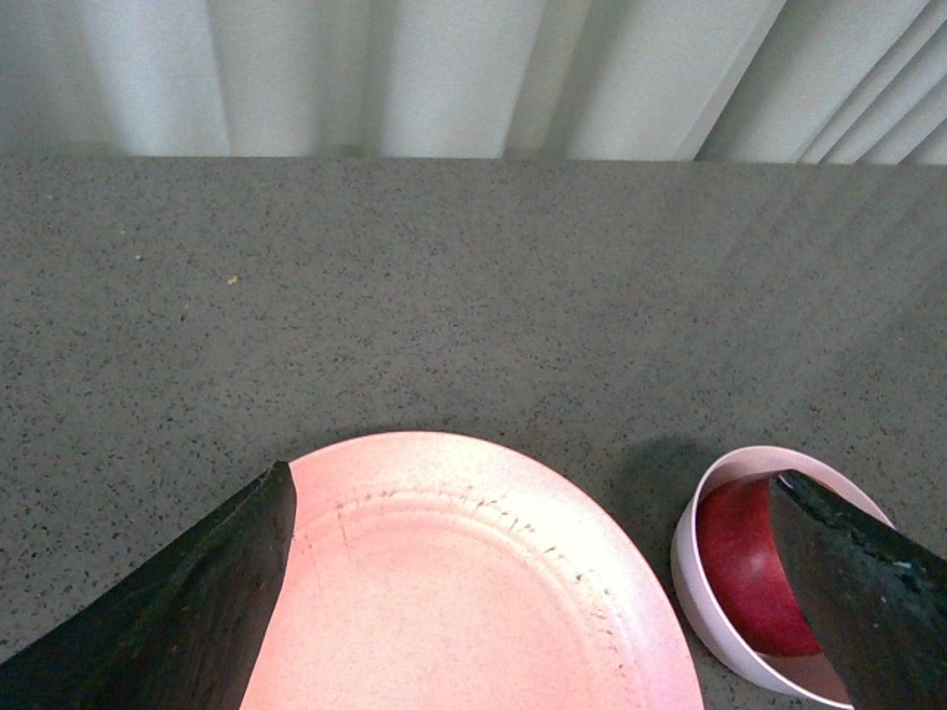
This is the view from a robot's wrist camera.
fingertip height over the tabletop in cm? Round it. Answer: 19 centimeters
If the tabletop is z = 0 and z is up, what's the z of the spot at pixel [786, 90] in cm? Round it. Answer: 8 centimeters
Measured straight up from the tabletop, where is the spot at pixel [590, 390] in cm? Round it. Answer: 0 centimeters
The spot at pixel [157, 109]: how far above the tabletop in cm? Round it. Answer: 3 centimeters
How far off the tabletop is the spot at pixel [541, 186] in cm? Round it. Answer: 0 centimeters
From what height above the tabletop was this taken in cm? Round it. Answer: 28 centimeters
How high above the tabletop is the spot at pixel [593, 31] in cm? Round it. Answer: 10 centimeters
